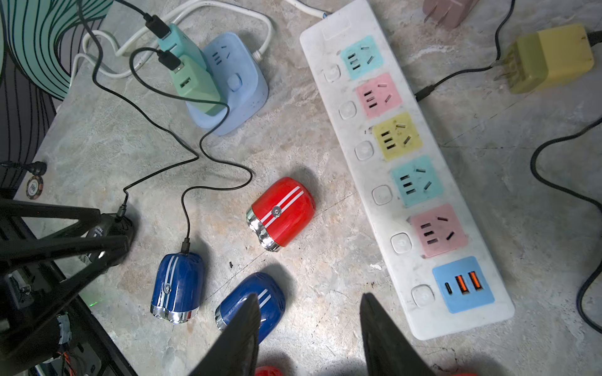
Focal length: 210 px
Query: If a vertical crop line were drawn between the white power strip and the blue shaver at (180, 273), which side, left or right, should you keep to retain the white power strip?
Result: right
Query: Should a person facing the camera turn right to look at the blue shaver?
Result: yes
Query: Would a sideways shift to the camera's right take the gripper toward or away from the white power strip?
Result: toward
